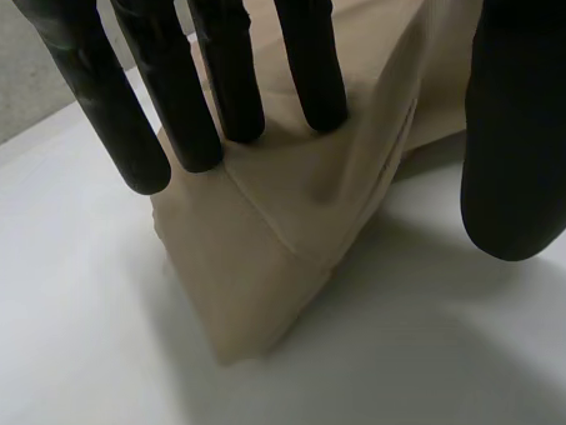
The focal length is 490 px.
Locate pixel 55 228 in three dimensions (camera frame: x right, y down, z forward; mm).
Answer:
(-180, 12, 393)

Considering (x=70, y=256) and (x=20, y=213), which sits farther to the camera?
(x=20, y=213)

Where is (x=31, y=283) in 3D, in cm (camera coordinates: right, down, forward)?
(-17.7, 5.0, 34.8)

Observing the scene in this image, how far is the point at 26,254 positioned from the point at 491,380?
1.112ft

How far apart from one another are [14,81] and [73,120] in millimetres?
103

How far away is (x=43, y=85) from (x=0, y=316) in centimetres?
37.7

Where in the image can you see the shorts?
(259, 244)

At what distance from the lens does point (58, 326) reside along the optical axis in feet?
1.000

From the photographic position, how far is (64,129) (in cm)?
55.6

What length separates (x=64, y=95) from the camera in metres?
0.624

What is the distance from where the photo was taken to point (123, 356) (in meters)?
0.267

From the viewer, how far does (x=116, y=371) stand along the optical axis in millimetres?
261

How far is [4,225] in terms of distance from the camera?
1.389ft

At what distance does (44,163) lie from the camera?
496mm

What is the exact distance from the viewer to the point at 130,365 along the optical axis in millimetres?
260

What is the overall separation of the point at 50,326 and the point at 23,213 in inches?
6.29
